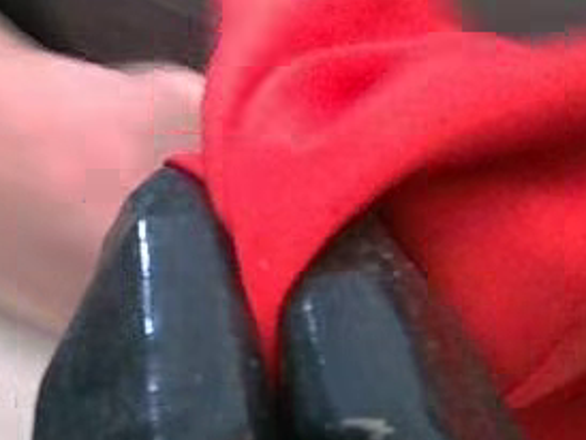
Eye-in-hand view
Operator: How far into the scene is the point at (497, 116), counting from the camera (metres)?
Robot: The depth is 0.073 m.
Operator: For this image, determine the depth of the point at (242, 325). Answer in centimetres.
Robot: I'd say 5.9 cm.
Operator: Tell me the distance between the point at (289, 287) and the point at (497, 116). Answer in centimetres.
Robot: Straight line: 2.4 cm.
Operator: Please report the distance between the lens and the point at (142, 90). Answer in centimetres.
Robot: It's roughly 64.4 cm from the lens.
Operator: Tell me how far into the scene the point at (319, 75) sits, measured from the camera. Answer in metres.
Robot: Its depth is about 0.079 m.
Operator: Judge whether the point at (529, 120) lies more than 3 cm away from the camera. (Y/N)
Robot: Y
